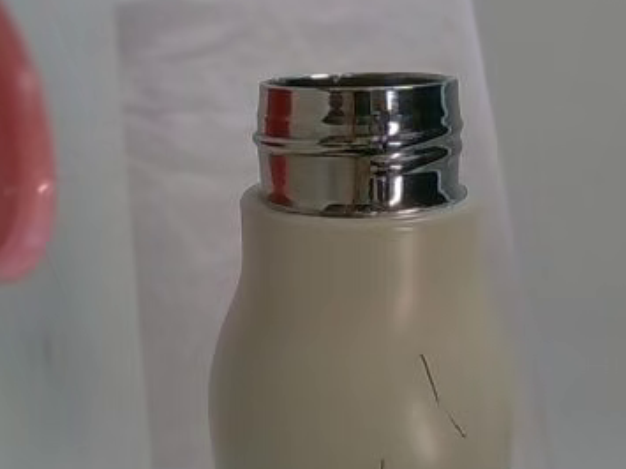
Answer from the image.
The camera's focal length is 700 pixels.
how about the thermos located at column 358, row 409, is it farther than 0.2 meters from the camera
No.
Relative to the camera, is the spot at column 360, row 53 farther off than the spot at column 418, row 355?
Yes.
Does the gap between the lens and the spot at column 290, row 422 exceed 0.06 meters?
Yes.
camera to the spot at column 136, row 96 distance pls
0.630 meters.
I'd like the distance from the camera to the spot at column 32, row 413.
0.328 meters.
